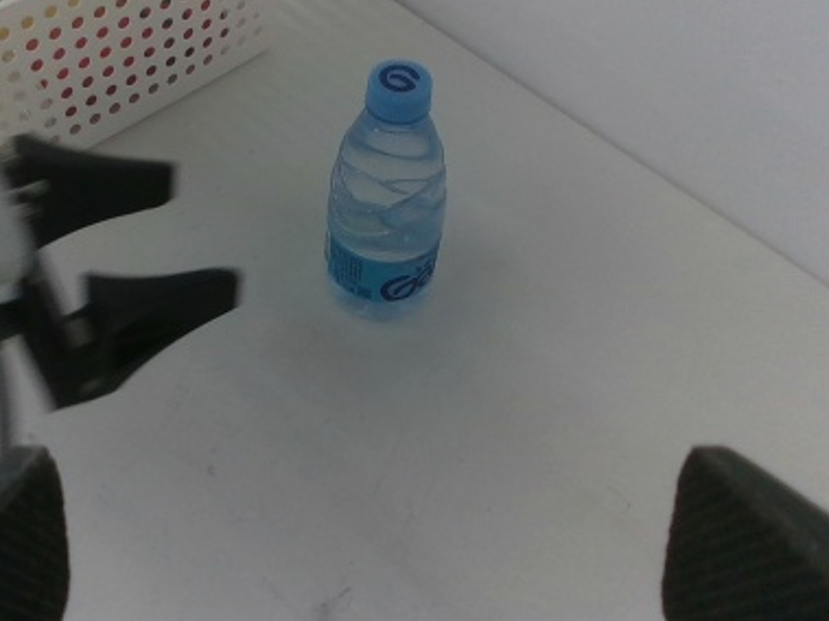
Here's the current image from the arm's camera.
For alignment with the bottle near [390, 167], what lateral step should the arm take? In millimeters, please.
29 millimeters right
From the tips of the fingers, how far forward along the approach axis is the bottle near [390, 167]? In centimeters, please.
37.8 centimeters
